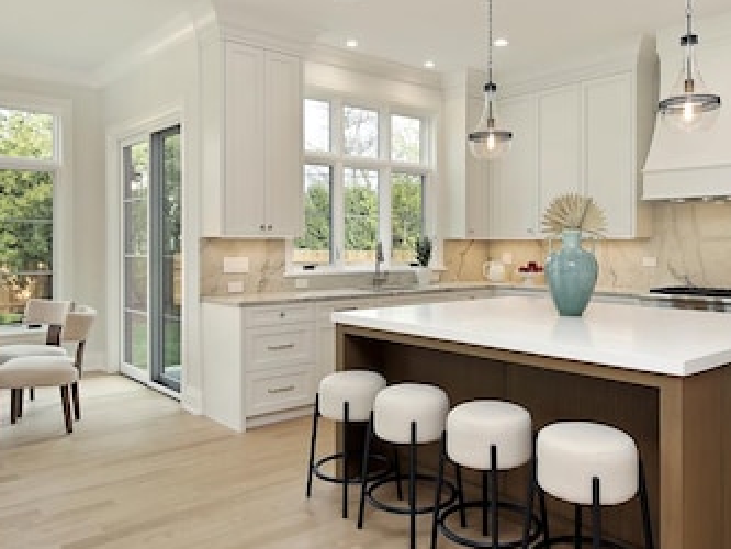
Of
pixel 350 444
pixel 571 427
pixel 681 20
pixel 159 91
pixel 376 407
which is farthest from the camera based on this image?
pixel 159 91

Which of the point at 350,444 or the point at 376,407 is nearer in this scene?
the point at 376,407

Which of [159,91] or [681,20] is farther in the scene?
[159,91]

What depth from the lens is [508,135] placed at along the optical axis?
11.3 feet

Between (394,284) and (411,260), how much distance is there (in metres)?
0.39

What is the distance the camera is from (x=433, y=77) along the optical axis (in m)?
6.35

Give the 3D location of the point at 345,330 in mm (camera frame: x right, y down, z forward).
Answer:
(-96, 289, 3472)

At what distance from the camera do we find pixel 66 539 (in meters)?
2.99

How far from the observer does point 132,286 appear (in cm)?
637

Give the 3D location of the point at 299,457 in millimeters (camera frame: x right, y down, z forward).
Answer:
(-382, 1087, 4003)

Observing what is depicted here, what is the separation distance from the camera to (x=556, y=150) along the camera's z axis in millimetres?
5823

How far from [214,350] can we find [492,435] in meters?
2.91

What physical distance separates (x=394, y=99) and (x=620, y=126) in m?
2.05

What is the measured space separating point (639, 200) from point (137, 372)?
4678 mm

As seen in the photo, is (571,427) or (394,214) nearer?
(571,427)

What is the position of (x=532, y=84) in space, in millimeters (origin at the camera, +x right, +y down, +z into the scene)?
(1563, -1772, 6006)

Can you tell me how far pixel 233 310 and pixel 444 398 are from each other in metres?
2.17

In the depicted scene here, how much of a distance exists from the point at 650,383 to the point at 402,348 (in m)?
1.59

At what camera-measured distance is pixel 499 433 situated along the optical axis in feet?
8.08

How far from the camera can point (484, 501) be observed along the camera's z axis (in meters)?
2.89

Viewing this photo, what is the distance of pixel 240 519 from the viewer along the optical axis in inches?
124

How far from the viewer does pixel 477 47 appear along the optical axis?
17.9ft

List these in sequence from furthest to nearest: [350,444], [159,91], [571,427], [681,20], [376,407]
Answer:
[159,91] → [681,20] → [350,444] → [376,407] → [571,427]
